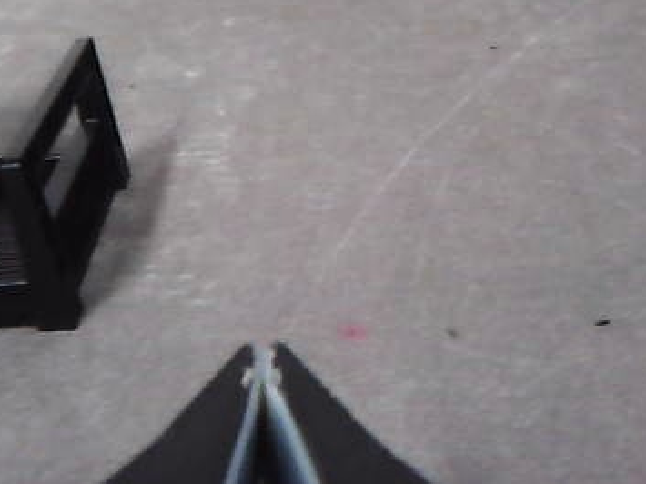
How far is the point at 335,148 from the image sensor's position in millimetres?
423

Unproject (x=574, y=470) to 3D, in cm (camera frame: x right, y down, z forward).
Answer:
(7.5, 6.8, 25.7)

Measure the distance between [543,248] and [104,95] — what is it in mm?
218

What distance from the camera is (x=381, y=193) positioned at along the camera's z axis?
385 millimetres

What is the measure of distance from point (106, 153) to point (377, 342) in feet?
0.577

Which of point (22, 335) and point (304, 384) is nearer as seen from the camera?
point (304, 384)

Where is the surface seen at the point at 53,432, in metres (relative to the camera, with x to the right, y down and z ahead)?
(-0.094, 0.067, 0.284)

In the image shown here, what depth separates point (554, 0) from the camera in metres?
0.548

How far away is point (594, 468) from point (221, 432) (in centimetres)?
18.9

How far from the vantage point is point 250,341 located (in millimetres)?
313

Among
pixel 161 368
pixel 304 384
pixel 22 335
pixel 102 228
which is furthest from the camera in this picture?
pixel 102 228

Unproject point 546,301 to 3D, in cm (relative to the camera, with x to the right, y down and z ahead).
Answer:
(8.3, 2.2, 31.6)

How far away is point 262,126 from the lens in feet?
1.473

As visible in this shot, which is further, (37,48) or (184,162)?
(37,48)

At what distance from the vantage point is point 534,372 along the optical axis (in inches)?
11.37

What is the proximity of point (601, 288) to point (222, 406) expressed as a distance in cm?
24.4

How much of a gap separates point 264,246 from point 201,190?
0.061m

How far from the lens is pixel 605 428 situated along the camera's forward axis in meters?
0.268

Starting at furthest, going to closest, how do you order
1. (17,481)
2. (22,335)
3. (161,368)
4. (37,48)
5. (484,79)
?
(37,48) → (484,79) → (22,335) → (161,368) → (17,481)

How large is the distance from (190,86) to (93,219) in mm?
154

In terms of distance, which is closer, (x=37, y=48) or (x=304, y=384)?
(x=304, y=384)

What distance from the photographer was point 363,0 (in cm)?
58.9

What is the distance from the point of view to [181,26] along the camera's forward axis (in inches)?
23.04
